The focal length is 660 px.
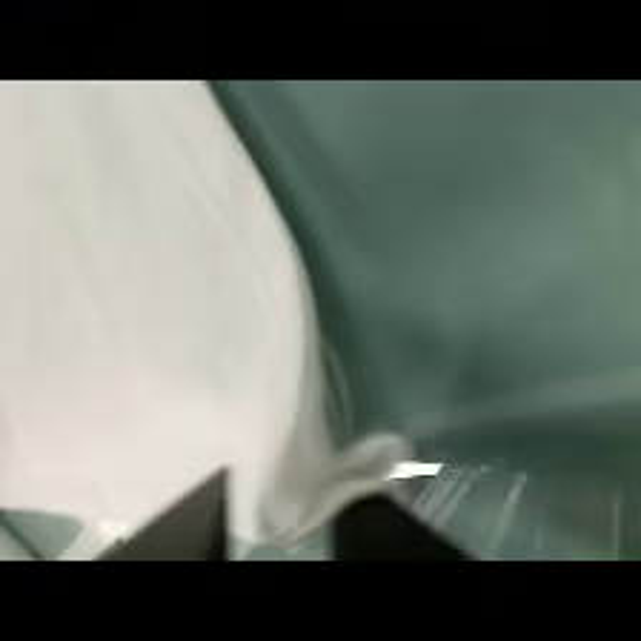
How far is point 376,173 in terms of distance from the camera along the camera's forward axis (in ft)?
0.400

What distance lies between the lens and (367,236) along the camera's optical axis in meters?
0.131

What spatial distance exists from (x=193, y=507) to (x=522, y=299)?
0.088 m

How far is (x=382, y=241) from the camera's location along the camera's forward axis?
12.9 centimetres

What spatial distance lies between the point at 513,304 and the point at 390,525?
0.189 feet

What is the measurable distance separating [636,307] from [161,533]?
102 mm

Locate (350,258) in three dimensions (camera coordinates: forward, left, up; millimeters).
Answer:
(137, -15, 20)

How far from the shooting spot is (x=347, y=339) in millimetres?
153

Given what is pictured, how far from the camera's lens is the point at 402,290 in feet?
0.439

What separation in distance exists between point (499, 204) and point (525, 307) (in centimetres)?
2.1

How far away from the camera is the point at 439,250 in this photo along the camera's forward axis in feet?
0.408

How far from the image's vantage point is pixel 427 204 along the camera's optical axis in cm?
12.0

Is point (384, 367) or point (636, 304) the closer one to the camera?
point (636, 304)

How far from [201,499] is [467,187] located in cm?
9.7

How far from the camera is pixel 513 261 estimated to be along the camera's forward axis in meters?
0.117

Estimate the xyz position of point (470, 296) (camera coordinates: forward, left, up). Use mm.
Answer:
(126, -37, 11)

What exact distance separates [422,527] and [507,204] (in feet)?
0.243

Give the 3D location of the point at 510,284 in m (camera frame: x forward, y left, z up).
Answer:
(0.121, -0.043, 0.013)

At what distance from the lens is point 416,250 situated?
12.7cm
